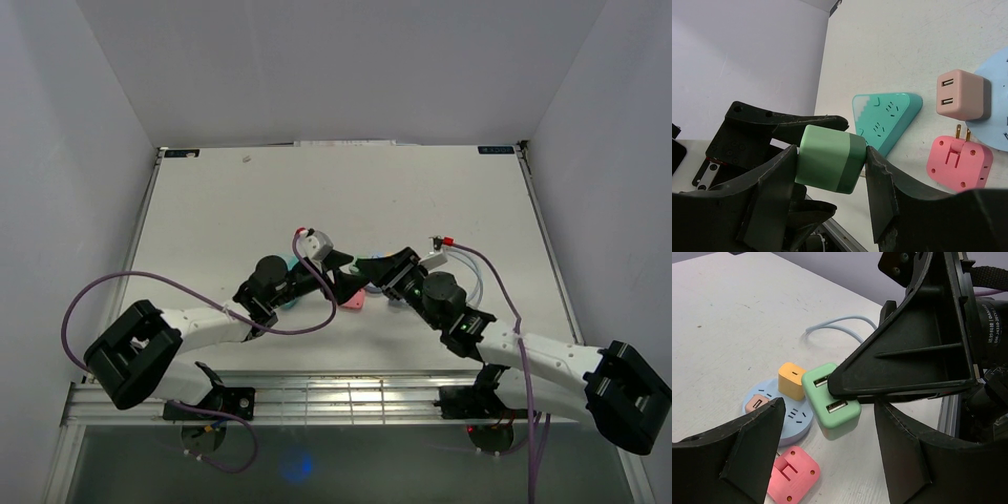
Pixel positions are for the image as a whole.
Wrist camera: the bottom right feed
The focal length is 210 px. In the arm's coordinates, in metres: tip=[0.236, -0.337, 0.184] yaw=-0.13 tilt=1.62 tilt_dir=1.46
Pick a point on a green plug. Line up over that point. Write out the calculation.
Green plug: at (831, 399)
Where the gripper would land: (828, 403)
Gap right in the picture ≈ -0.003 m
Gap up in the picture ≈ -0.015 m
Picture right, in the arm's axes = (cos(yaw), sin(yaw)) = (cos(-0.13), sin(-0.13)) = (0.992, -0.130)
Picture up, in the arm's axes = (-sin(yaw), cos(yaw)) = (0.130, 0.992)
Move = gap right × picture right + gap up × picture up = -0.003 × (0.992, -0.130) + (-0.015) × (0.130, 0.992) = (-0.005, -0.014) m
New position = tip + move = (0.236, -0.337) + (-0.005, -0.014) = (0.231, -0.351) m
Length of the move = √((-0.005)² + (-0.014)²) = 0.015 m
Lined up before the move (within 0.02 m)? 0.015 < 0.02, so yes
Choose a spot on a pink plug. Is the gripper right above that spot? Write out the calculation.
Pink plug: at (792, 472)
Where the gripper would land: (828, 403)
Gap right in the picture ≈ -0.013 m
Gap up in the picture ≈ -0.003 m
Picture right, in the arm's axes = (cos(yaw), sin(yaw)) = (cos(-0.13), sin(-0.13)) = (0.992, -0.130)
Picture up, in the arm's axes = (-sin(yaw), cos(yaw)) = (0.130, 0.992)
Move = gap right × picture right + gap up × picture up = -0.013 × (0.992, -0.130) + (-0.003) × (0.130, 0.992) = (-0.013, -0.001) m
New position = tip + move = (0.236, -0.337) + (-0.013, -0.001) = (0.223, -0.338) m
Length of the move = √((-0.013)² + (-0.001)²) = 0.013 m
Lined up (within 0.02 m)? 0.013 < 0.02, so yes
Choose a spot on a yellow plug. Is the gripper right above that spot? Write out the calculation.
Yellow plug: at (792, 381)
Where the gripper would land: (828, 403)
Gap right in the picture ≈ -0.033 m
Gap up in the picture ≈ 0.096 m
Picture right, in the arm's axes = (cos(yaw), sin(yaw)) = (cos(-0.13), sin(-0.13)) = (0.992, -0.130)
Picture up, in the arm's axes = (-sin(yaw), cos(yaw)) = (0.130, 0.992)
Move = gap right × picture right + gap up × picture up = -0.033 × (0.992, -0.130) + 0.096 × (0.130, 0.992) = (-0.020, 0.100) m
New position = tip + move = (0.236, -0.337) + (-0.020, 0.100) = (0.216, -0.237) m
Length of the move = √((-0.020)² + 0.100²) = 0.102 m
Lined up (within 0.02 m)? 0.102 ≥ 0.02, so no
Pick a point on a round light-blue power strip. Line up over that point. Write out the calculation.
Round light-blue power strip: at (797, 423)
Where the gripper would land: (828, 403)
Gap right in the picture ≈ -0.017 m
Gap up in the picture ≈ 0.057 m (as if seen from straight overhead; perspective puts the point's pixel below the landing spot)
Picture right, in the arm's axes = (cos(yaw), sin(yaw)) = (cos(-0.13), sin(-0.13)) = (0.992, -0.130)
Picture up, in the arm's axes = (-sin(yaw), cos(yaw)) = (0.130, 0.992)
Move = gap right × picture right + gap up × picture up = -0.017 × (0.992, -0.130) + 0.057 × (0.130, 0.992) = (-0.009, 0.059) m
New position = tip + move = (0.236, -0.337) + (-0.009, 0.059) = (0.227, -0.278) m
Length of the move = √((-0.009)² + 0.059²) = 0.060 m
Lined up before the move (within 0.02 m)? 0.060 ≥ 0.02, so no
